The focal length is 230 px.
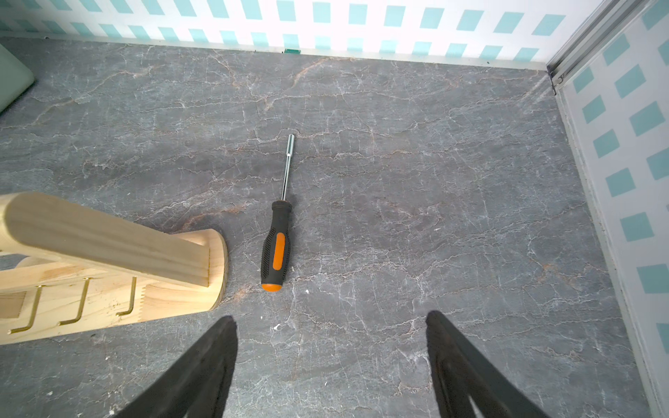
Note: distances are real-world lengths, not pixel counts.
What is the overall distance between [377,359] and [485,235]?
0.191m

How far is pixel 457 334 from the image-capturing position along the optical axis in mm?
83

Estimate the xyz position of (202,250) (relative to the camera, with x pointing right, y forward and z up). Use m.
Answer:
(-0.144, 0.266, -0.051)

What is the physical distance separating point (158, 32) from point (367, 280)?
0.579m

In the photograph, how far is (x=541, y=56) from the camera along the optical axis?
0.424 meters

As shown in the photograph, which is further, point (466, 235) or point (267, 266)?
point (466, 235)

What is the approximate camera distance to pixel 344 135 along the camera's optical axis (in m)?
0.353

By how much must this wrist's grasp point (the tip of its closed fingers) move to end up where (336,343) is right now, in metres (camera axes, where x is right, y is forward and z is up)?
(0.007, 0.159, -0.093)

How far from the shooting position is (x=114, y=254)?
15.6cm

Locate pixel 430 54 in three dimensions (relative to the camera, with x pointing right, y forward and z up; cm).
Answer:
(19.3, 44.3, 26.1)

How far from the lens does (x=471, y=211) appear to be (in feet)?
1.004

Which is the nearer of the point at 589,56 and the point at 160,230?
the point at 160,230

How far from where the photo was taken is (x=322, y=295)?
0.892 feet

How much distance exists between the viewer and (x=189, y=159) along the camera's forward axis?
0.343m

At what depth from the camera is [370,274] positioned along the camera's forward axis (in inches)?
11.00

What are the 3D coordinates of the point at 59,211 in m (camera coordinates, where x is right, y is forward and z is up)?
(-0.150, 0.130, -0.005)

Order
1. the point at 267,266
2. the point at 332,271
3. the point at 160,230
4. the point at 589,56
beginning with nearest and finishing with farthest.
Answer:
the point at 267,266 < the point at 332,271 < the point at 160,230 < the point at 589,56

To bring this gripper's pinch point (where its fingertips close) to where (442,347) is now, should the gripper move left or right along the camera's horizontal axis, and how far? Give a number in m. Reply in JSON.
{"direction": "right", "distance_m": 0.043}

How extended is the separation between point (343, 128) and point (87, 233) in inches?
11.85

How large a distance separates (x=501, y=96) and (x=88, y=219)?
0.516 metres

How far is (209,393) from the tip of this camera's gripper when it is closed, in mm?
45

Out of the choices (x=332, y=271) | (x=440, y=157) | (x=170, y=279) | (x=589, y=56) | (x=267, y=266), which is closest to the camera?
(x=170, y=279)

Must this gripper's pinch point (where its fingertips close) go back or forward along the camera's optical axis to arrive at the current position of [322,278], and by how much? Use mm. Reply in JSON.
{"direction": "forward", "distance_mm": 184}

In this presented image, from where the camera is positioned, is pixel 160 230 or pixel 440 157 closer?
pixel 160 230

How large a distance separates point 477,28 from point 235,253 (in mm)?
513

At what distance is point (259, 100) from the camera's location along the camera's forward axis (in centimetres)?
38.1

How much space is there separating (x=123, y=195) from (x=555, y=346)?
554 millimetres
